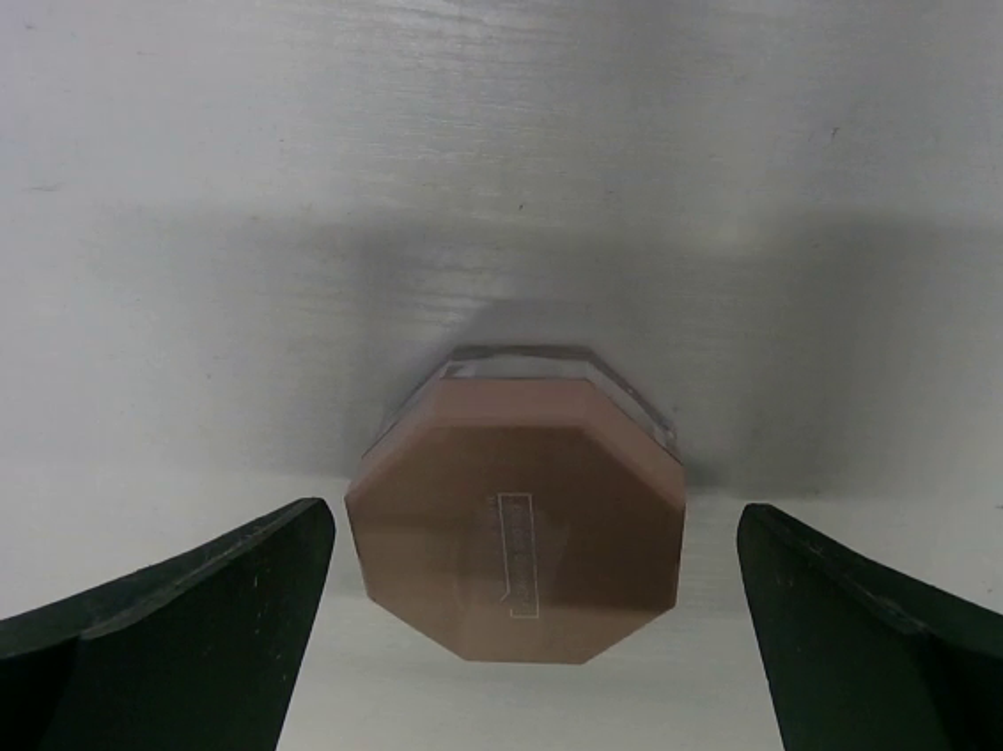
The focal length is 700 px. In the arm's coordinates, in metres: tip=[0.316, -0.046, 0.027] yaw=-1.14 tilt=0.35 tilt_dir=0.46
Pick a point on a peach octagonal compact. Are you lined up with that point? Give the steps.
Peach octagonal compact: at (514, 532)
Where the gripper would land: (534, 515)
Error right in the picture ≈ -0.002 m
Error up in the picture ≈ 0.010 m, ignoring height (the point only appears below the landing spot because of the viewpoint)
Picture right, in the arm's axes = (cos(yaw), sin(yaw)) = (cos(-1.14), sin(-1.14)) = (0.418, -0.909)
Picture up, in the arm's axes = (-sin(yaw), cos(yaw)) = (0.909, 0.418)
Move = error right · picture right + error up · picture up = -0.002 · (0.418, -0.909) + 0.010 · (0.909, 0.418) = (0.008, 0.006) m
New position = tip + move = (0.316, -0.046) + (0.008, 0.006) = (0.324, -0.040) m
Length of the move = √(0.008² + 0.006²) = 0.010 m
Lined up (within 0.02 m)? 0.010 < 0.02, so yes
